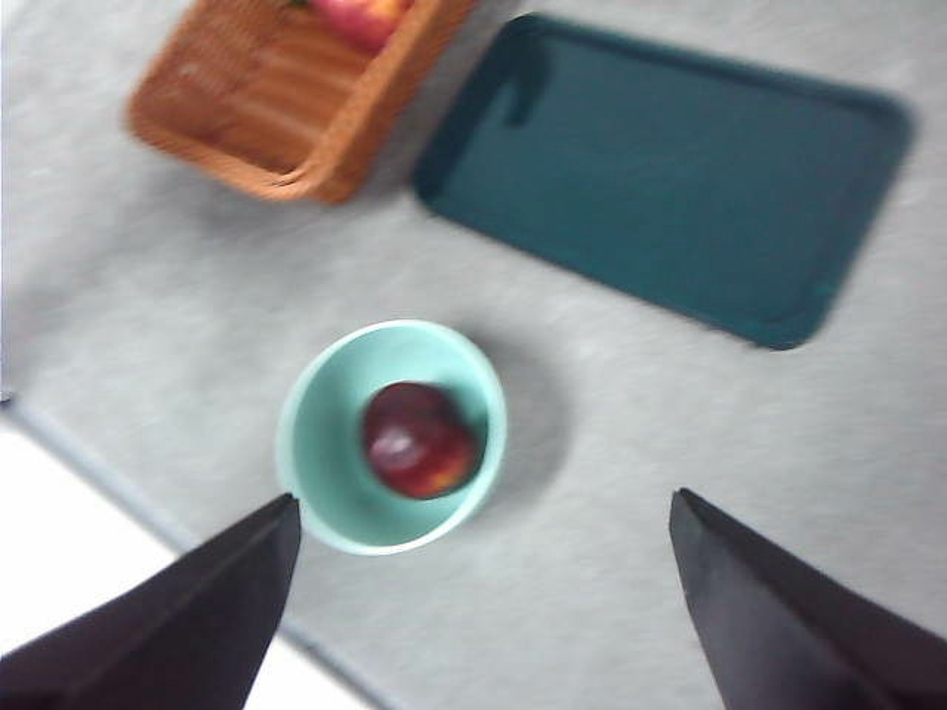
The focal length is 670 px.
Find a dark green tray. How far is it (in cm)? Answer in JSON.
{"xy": [708, 185], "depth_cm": 38.6}
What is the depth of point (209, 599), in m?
0.089
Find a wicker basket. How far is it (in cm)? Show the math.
Location: (255, 95)
Edge pixels: (130, 101), (406, 101)
Apparent size = 406 - 130 = 276 px
Physical size ≈ 19.6 cm
Distance from the camera = focal length · physical size / apparent size = 670 · 19.6 / 276 = 47.6 cm
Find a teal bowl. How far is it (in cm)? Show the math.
Location: (349, 511)
Edge pixels: (287, 489), (498, 384)
Apparent size = √((498 - 287)² + (489 - 384)²) = 236 px
Physical size ≈ 11.6 cm
Distance from the camera = focal length · physical size / apparent size = 670 · 11.6 / 236 = 32.9 cm
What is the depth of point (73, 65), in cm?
61.7
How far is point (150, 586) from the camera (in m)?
0.088
